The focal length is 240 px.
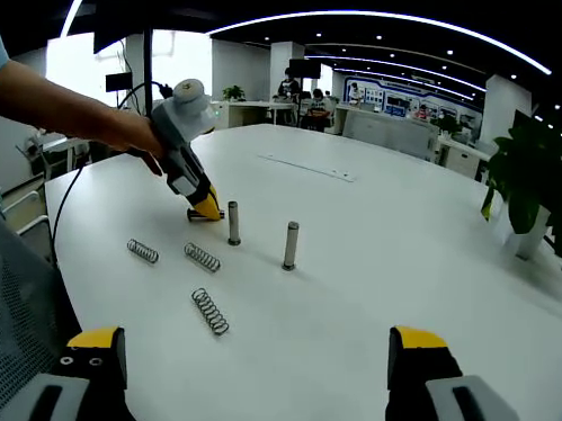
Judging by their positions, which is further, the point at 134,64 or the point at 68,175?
the point at 134,64

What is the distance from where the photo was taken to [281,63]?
5.146 m

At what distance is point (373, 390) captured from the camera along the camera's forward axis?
140mm

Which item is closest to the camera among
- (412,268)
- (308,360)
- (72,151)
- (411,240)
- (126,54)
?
(308,360)

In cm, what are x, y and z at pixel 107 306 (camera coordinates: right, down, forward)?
(-17.6, 9.8, 18.1)

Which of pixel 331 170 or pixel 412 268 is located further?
pixel 331 170

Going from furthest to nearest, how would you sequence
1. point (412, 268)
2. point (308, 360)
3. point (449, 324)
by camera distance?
point (412, 268)
point (449, 324)
point (308, 360)

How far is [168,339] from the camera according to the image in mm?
168

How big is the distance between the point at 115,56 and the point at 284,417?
5.037m

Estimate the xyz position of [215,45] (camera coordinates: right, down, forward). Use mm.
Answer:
(-1404, -3869, 4411)

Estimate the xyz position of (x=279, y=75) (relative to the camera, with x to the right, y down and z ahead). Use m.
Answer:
(0.039, -3.364, 5.275)

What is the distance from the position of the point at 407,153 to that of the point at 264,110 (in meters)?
3.680

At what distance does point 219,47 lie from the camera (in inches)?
177.47

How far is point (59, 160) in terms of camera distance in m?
1.445

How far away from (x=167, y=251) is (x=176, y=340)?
0.441 ft

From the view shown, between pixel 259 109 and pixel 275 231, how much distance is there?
4.226 meters

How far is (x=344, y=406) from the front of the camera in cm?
12.9

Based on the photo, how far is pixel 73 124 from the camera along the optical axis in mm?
173

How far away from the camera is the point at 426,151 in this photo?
91.9 centimetres

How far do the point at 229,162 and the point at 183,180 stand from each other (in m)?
0.347

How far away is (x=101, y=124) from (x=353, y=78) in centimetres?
697.2

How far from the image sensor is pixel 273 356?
169 mm

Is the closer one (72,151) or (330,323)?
(330,323)
